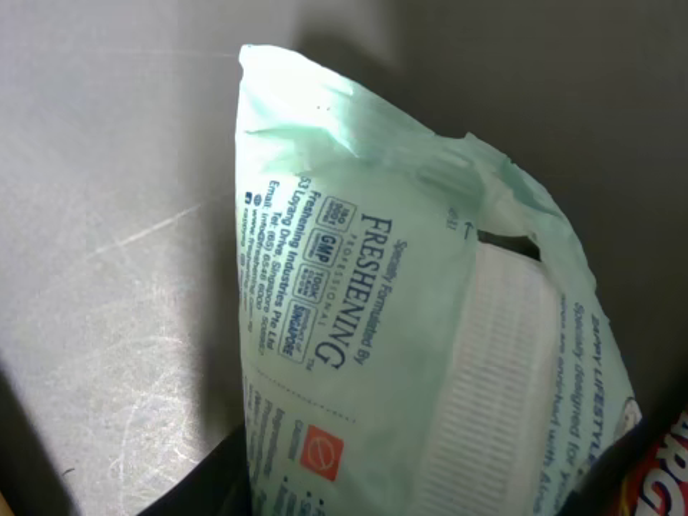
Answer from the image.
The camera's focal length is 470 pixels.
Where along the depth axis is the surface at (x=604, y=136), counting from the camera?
Roughly 3.6 inches.
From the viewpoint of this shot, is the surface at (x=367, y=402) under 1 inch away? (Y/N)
N.
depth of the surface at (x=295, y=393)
Roughly 2.5 inches.
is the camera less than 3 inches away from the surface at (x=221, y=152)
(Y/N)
N.
